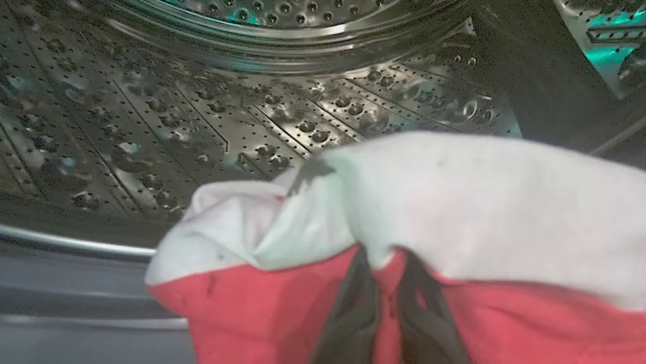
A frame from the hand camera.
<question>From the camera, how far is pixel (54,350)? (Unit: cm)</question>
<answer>14.6</answer>
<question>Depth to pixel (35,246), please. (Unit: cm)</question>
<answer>17.1</answer>
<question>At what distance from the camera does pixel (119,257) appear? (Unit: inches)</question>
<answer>7.1</answer>
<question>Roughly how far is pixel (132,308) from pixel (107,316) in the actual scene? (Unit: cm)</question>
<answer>0.8</answer>
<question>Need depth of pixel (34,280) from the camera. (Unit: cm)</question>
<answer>16.1</answer>
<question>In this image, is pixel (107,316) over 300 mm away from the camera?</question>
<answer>Nope.</answer>
